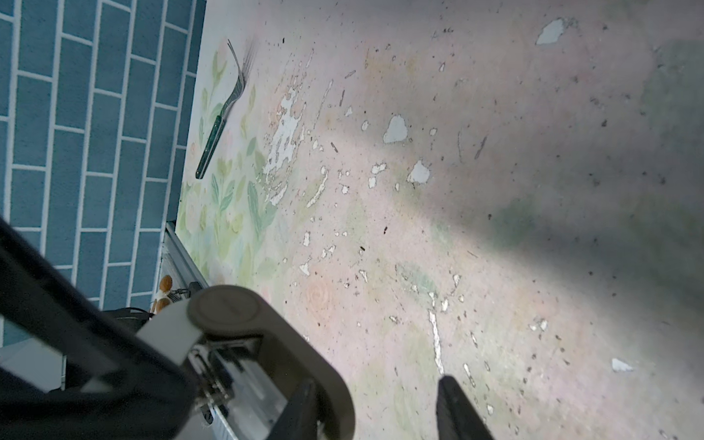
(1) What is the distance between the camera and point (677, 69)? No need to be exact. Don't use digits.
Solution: Eleven centimetres.
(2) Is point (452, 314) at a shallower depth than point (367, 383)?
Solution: Yes.
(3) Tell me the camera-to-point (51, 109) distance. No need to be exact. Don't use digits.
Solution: Fifty-two centimetres.
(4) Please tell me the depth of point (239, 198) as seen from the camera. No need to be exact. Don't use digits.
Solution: Forty-one centimetres.
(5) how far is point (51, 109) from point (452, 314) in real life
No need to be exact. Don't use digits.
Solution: Sixty-four centimetres.
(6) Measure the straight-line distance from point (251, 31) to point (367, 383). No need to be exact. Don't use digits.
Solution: Thirty-eight centimetres.
